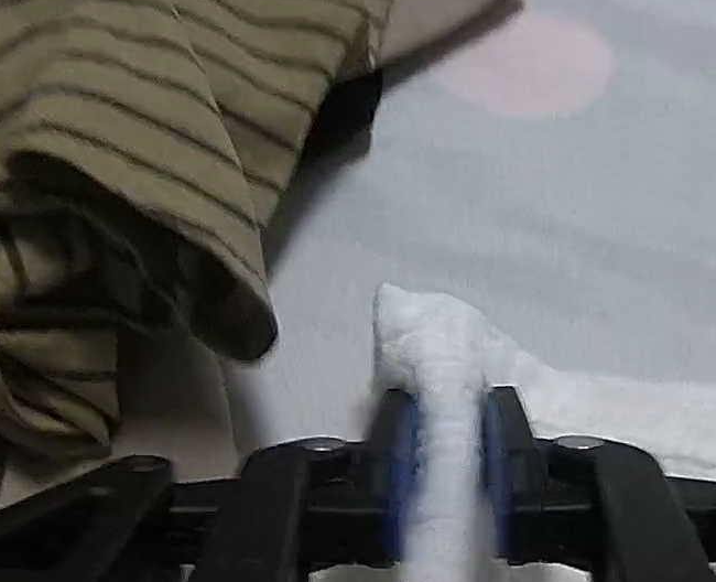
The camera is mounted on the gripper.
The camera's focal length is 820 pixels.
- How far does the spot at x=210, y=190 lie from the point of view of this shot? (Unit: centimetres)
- 15.8 cm
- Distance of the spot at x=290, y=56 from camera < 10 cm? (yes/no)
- No
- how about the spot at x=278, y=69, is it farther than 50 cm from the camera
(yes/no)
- No
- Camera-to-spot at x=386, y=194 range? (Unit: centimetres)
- 24.9 cm
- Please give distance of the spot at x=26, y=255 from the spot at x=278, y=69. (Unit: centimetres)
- 8.7 cm
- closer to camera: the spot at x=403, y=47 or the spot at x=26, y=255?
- The spot at x=26, y=255
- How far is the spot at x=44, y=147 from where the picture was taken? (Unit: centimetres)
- 13.5 cm
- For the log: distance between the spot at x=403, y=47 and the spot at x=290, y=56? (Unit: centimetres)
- 7.2 cm
